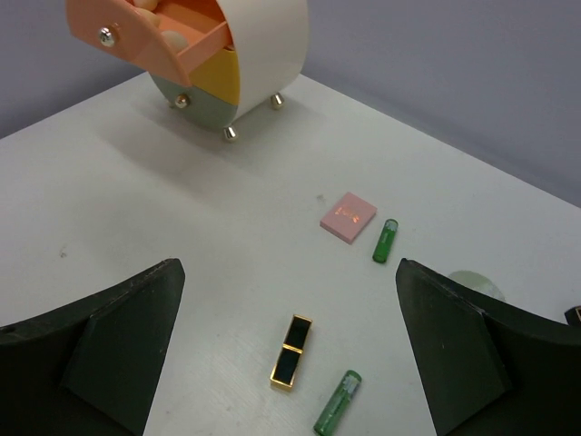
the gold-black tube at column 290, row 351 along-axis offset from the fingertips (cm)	6
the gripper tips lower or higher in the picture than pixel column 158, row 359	higher
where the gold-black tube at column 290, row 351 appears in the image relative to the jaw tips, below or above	below
